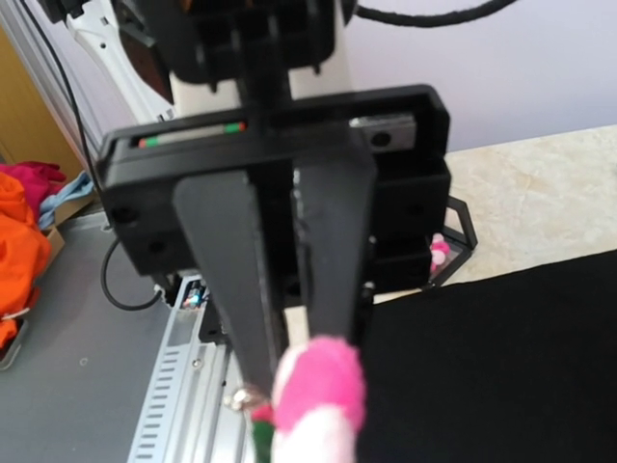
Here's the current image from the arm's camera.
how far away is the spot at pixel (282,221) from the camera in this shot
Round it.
about 0.13 metres
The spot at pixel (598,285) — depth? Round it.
about 0.42 metres
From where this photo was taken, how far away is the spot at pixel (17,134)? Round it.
about 1.37 metres
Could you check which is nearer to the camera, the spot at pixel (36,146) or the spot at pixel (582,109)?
the spot at pixel (582,109)
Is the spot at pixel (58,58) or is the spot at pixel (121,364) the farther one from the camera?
the spot at pixel (58,58)
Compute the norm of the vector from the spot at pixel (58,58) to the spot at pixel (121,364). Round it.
about 0.41 metres
